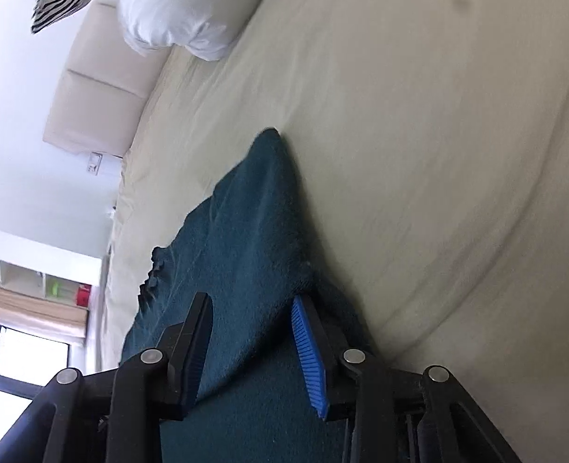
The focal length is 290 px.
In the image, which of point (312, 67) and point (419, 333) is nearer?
point (419, 333)

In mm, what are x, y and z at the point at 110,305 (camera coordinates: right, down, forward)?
(-485, 213, 692)

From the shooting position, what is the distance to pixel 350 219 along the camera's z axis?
0.144 metres

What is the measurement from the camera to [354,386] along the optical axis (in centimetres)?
7.2

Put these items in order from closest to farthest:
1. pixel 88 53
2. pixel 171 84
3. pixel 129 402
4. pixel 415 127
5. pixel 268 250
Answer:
pixel 129 402
pixel 415 127
pixel 268 250
pixel 171 84
pixel 88 53

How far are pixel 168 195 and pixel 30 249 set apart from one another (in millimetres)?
2014

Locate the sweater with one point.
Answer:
[253,255]

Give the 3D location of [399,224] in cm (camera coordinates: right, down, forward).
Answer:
(5.1, -0.3, 12.1)

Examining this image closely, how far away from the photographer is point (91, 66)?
1228 mm

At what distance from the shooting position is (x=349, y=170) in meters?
0.153

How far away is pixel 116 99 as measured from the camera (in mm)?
1410

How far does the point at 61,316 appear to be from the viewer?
1881mm

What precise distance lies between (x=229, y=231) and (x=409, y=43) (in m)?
0.180

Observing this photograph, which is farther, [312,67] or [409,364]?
[312,67]

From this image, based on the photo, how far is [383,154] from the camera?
0.136 metres

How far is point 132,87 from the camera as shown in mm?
1393

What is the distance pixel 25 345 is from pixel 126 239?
2317 millimetres

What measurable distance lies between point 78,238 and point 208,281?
2.093 meters
